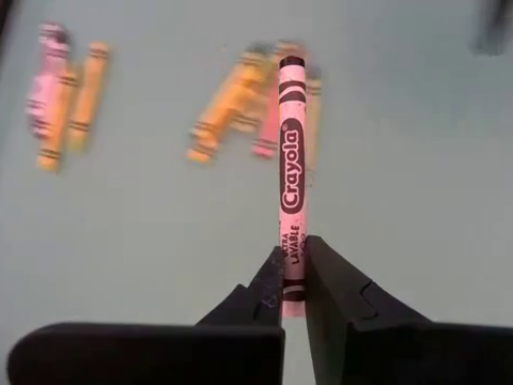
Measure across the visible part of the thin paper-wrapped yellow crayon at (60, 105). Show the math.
Physical size ≈ 8.5 cm
Opposite edges: (46, 169), (69, 65)
Size in pixels = sqrt((69 - 46)^2 + (169 - 65)^2) = 107 px
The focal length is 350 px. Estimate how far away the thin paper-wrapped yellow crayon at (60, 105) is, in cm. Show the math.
Depth = focal length * physical size / size in pixels = 350 * 8.5 / 107 = 27.8 cm
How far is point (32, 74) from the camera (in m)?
0.28
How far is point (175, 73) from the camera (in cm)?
27.1
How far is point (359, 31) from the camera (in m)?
0.26
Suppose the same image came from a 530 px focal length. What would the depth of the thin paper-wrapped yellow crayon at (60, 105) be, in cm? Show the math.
Depth = focal length * physical size / size in pixels = 530 * 8.5 / 107 = 42.1 cm
